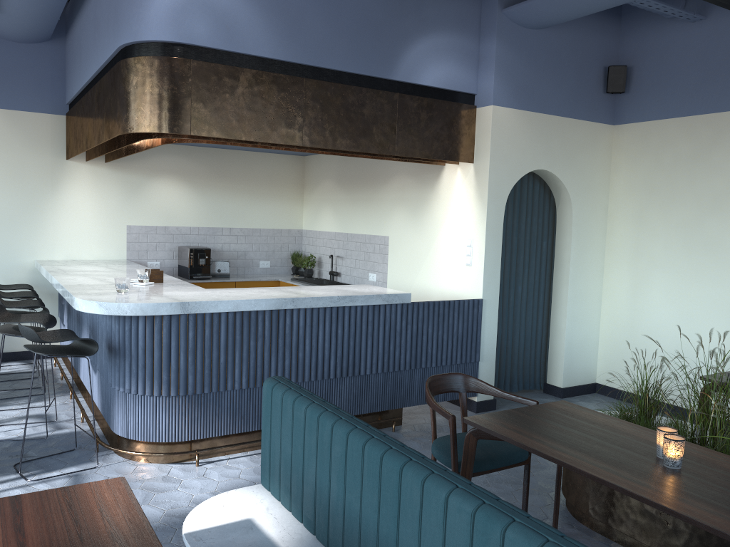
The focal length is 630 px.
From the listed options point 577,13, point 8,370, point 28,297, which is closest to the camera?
point 577,13

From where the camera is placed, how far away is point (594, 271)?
6261mm

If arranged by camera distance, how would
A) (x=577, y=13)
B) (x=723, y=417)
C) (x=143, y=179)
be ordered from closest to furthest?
(x=723, y=417), (x=577, y=13), (x=143, y=179)

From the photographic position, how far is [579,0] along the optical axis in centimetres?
482

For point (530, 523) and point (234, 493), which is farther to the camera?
point (234, 493)

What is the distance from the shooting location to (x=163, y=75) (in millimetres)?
4183

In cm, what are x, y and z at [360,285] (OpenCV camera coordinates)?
(-4, 11, 544)

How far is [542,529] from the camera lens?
5.01 ft

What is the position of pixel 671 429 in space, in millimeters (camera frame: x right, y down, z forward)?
(1259, 643, 2599)

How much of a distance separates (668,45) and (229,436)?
5.05m

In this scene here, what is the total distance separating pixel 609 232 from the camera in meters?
6.27

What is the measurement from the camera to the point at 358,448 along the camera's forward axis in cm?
214

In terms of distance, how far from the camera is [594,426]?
295cm

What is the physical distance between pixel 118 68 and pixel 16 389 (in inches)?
127

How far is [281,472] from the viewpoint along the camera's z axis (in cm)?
269

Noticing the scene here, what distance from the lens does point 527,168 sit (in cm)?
566

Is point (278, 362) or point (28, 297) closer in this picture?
point (278, 362)

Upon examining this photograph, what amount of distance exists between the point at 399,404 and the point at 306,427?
9.05 feet

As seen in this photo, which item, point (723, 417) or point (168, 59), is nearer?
point (723, 417)

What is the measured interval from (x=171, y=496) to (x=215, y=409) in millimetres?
707

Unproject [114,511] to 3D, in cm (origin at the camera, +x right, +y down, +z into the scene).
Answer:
(-77, 73, 195)

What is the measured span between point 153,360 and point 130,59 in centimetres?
202

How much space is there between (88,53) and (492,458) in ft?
15.6
